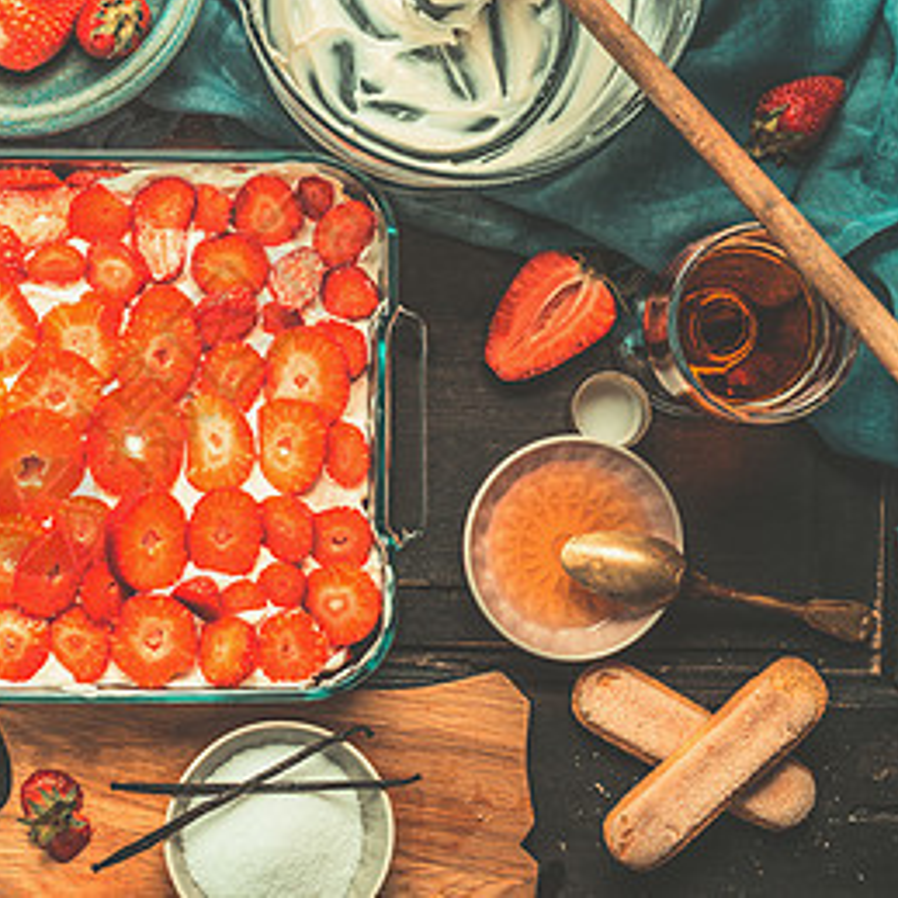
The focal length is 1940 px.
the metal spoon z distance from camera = 79.7 cm
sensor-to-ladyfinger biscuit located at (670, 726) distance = 81.9 cm
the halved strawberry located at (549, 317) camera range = 82.0 cm
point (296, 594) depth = 79.6 cm
